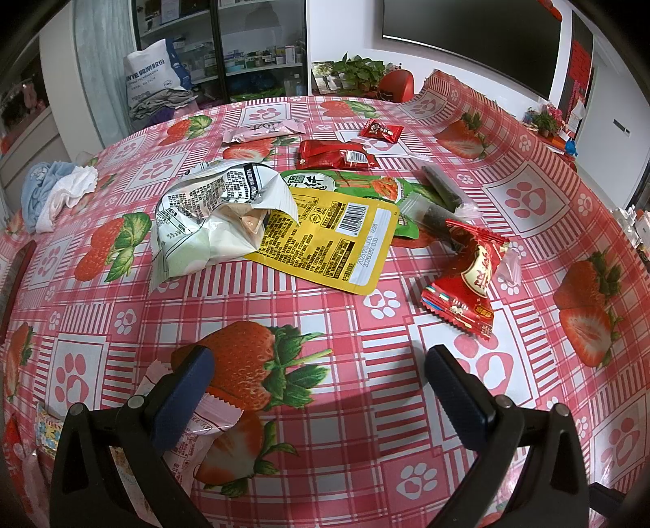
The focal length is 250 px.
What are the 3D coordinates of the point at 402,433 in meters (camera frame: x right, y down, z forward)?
(0.040, 0.075, 0.098)

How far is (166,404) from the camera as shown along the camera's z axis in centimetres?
6.4

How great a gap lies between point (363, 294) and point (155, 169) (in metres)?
0.30

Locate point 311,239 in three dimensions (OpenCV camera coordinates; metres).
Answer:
(-0.005, -0.023, 0.152)

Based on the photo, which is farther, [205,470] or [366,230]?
[366,230]

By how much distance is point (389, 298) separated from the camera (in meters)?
0.14

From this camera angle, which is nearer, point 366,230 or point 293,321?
point 293,321

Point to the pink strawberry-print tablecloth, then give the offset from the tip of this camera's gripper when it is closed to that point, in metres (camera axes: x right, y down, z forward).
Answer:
(366, 406), offset (0.023, 0.027, -0.024)

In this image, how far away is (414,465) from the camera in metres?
0.09

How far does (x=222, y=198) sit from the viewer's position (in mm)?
124

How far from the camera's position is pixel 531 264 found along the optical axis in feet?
0.51

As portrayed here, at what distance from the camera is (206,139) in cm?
28.4

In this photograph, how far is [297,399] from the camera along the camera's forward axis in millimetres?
109

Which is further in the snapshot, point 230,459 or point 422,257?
point 422,257

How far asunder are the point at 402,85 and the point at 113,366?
1.35m

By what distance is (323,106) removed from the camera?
332mm

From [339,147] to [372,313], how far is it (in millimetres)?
159

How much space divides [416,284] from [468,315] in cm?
3.8
